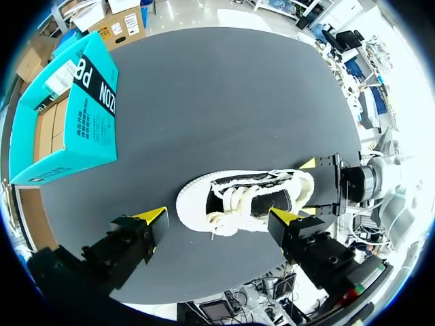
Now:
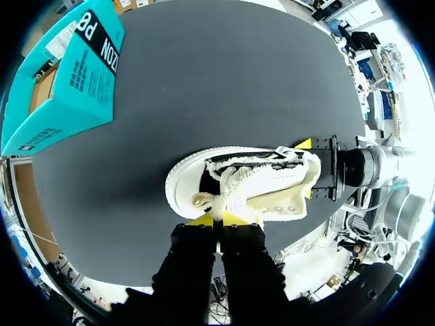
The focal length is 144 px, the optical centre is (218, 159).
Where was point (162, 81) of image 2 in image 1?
[158, 120]
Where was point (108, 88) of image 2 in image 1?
[109, 130]
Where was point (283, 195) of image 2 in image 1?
hidden
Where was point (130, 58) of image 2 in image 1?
[126, 98]
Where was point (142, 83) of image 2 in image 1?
[140, 124]
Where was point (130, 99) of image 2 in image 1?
[131, 139]
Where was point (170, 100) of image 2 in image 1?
[167, 138]
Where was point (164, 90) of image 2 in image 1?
[160, 129]
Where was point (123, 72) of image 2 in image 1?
[121, 112]
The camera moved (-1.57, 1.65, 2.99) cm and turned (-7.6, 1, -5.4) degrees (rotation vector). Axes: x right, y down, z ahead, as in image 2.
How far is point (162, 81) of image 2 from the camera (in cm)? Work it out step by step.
Match in image 1: (158, 120)
Lens distortion: too large to triangulate
Depth by eye ≈ 20.2 cm
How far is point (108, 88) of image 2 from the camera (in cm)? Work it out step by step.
Match in image 1: (109, 130)
Lens distortion: too large to triangulate
Depth by eye ≈ 16.1 cm
